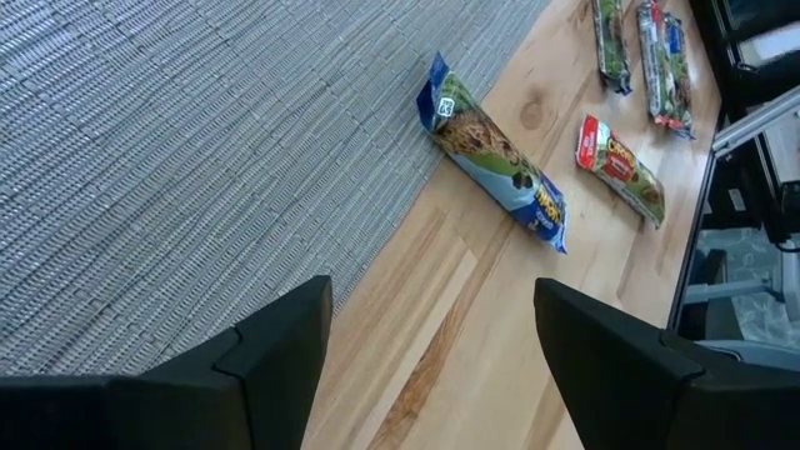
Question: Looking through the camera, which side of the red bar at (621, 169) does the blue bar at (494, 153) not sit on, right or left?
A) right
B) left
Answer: A

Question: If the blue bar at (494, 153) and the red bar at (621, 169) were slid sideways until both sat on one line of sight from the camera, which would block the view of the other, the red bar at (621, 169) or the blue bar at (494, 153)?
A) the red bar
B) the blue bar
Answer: B

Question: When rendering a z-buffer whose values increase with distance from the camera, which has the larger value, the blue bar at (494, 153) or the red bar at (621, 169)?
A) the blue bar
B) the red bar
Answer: B

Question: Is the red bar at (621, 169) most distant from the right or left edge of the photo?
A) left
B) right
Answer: A

